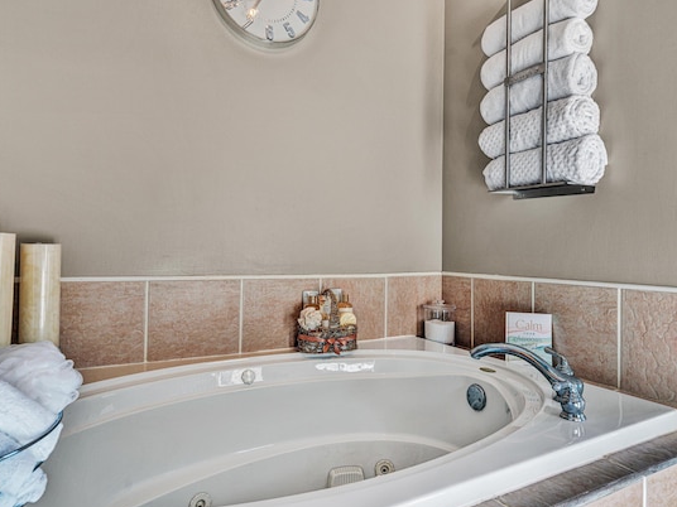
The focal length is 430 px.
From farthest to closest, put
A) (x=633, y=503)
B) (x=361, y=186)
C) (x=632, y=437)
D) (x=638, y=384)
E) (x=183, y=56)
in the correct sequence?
(x=361, y=186)
(x=183, y=56)
(x=638, y=384)
(x=632, y=437)
(x=633, y=503)

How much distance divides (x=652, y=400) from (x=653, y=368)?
76mm

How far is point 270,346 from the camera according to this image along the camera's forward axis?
1.42 m

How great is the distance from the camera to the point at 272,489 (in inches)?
47.0

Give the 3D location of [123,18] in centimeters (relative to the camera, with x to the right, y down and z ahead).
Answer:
(-60, -66, 123)

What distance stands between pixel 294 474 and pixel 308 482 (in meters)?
0.05

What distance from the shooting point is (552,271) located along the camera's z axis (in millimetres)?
1313

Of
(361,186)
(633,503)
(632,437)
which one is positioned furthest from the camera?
(361,186)

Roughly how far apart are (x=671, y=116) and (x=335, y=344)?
1.09 m

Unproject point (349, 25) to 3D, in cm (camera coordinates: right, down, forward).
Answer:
(4, -83, 155)

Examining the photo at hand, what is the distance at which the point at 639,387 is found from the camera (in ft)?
3.50

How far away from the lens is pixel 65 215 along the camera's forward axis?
1.18m

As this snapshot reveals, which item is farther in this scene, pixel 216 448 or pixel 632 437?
pixel 216 448

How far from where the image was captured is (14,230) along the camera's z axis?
3.70 ft

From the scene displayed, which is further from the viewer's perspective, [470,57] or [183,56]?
[470,57]

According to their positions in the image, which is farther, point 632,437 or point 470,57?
point 470,57

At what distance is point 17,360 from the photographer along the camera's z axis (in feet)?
2.36

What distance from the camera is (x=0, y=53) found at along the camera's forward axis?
1116mm

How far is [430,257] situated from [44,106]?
4.41 ft

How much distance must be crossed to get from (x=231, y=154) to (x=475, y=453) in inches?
42.4

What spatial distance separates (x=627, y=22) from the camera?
111 cm

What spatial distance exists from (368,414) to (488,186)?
32.7 inches

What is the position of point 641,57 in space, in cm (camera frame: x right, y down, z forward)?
(79, -51, 108)
